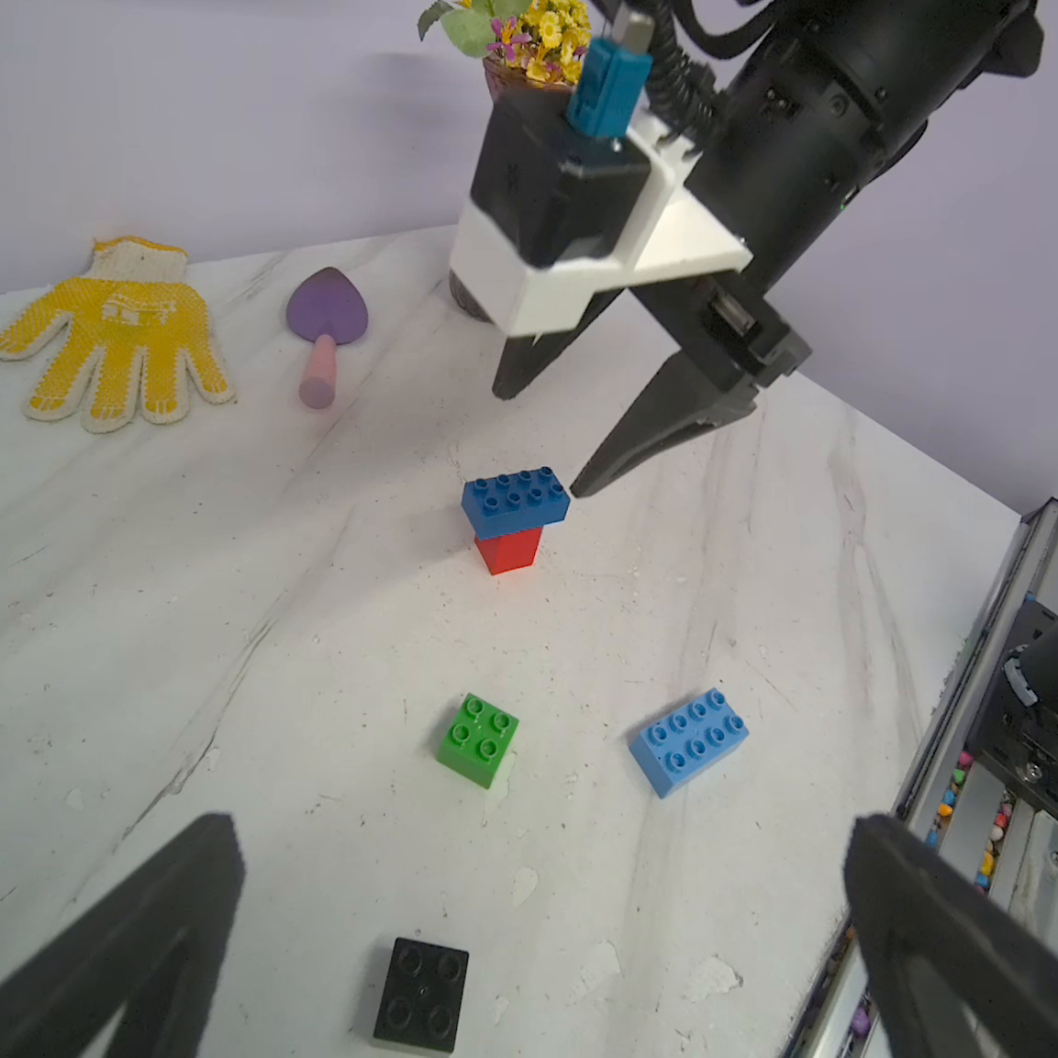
Give an estimate of the distance between the dark blue brick at pixel (515, 502) and the lighter blue brick at pixel (686, 740). In mm, please. Number only.
167
Can you measure the black brick at pixel (421, 995) to the green brick at pixel (477, 740) in mm? Number only.
104
